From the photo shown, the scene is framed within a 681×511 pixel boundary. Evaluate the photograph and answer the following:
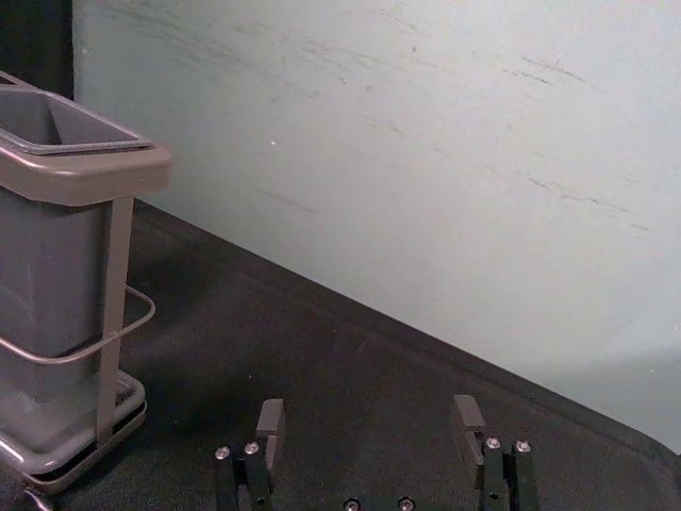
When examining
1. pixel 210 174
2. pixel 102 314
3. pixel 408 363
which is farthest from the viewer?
pixel 210 174

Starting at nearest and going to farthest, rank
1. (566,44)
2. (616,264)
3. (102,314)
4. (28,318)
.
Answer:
(28,318), (102,314), (566,44), (616,264)

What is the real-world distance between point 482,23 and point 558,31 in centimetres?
9.7

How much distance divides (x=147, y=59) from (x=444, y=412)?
75.2cm

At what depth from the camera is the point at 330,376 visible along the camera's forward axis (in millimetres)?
331

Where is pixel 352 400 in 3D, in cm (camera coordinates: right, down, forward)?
(1.0, 10.9, 31.6)

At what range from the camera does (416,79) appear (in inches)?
24.26

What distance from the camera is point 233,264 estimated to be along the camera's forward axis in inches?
16.80

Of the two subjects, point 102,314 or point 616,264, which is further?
point 616,264

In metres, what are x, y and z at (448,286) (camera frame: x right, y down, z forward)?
(0.186, 0.052, 0.719)

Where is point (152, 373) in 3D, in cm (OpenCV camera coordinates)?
(-12.7, 7.9, 28.4)

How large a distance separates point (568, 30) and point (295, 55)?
386 mm

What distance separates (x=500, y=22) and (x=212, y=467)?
61.4 centimetres

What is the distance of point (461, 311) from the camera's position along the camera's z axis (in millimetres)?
729

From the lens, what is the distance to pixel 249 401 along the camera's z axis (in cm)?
28.7

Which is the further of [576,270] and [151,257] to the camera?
[576,270]

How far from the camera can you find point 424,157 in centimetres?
65.3

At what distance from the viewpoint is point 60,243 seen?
0.505 ft

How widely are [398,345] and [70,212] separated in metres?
0.299

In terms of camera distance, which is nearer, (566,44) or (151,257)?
(151,257)

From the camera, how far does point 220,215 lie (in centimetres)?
80.5

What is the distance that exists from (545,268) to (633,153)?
20.0cm

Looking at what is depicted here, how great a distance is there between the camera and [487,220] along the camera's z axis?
2.161 feet
